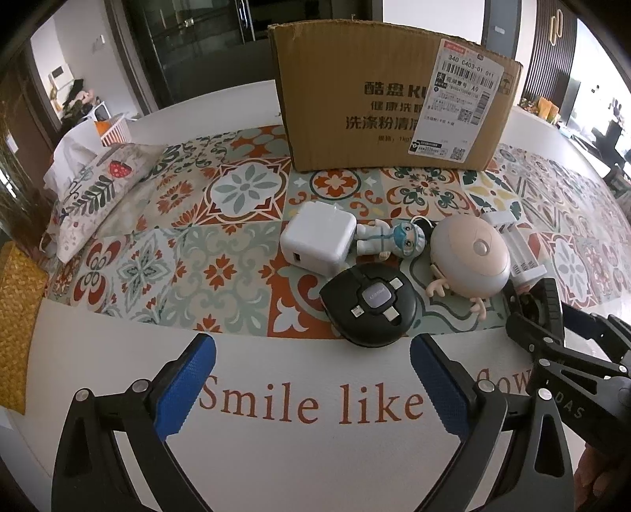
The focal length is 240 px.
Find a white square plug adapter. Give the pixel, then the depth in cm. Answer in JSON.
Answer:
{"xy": [320, 244], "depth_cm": 15.6}

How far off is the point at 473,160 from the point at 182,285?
0.324 metres

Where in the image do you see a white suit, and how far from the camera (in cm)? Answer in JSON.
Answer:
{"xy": [391, 236], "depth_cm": 16.2}

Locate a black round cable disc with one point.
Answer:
(371, 307)

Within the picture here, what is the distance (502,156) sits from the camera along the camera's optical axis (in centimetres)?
25.0

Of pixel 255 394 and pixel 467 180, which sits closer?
pixel 255 394

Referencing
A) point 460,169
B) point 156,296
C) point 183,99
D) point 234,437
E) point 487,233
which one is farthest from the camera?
point 183,99

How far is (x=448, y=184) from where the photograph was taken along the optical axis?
0.218 meters

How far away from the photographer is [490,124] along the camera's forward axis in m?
0.165

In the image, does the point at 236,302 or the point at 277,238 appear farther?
the point at 277,238

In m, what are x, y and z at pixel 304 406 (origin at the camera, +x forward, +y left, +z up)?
(0.132, 0.005, -0.085)

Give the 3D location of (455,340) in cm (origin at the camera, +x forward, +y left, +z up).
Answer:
(14.2, -9.9, -5.1)

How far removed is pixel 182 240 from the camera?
208 millimetres

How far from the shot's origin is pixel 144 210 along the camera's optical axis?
242 mm

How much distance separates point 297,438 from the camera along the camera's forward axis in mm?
121

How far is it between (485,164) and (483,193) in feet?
0.141

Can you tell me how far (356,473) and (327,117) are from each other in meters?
0.264

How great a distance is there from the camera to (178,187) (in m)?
0.254

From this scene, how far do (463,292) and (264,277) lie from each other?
145 millimetres

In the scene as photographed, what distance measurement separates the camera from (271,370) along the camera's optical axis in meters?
0.145
